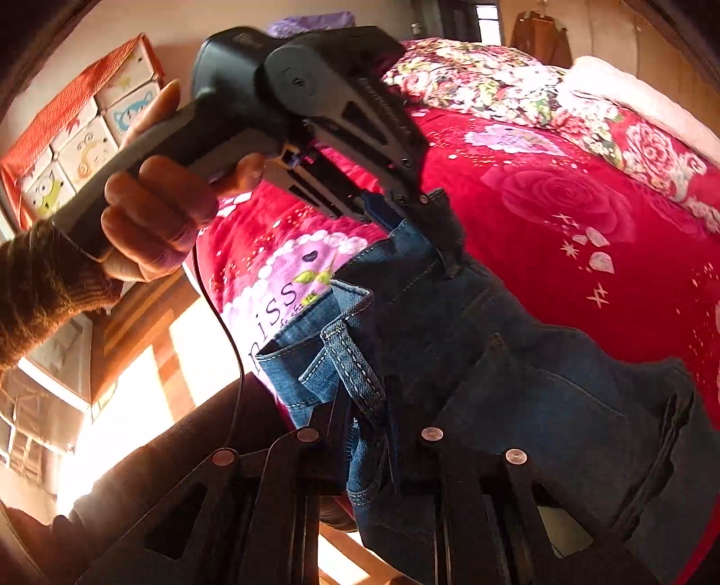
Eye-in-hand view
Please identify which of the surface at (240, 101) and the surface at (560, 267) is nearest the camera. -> surface at (240, 101)
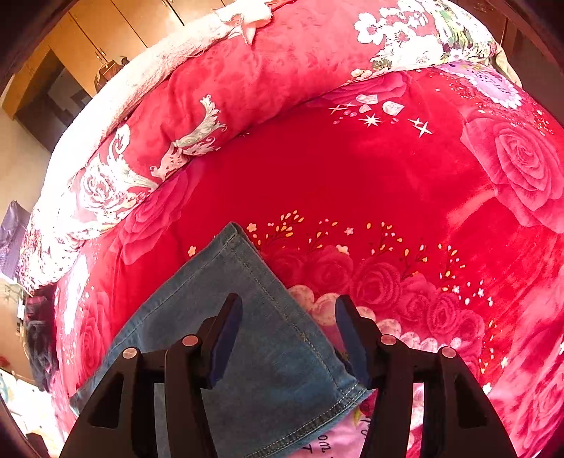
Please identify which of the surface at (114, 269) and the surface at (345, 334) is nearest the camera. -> surface at (345, 334)
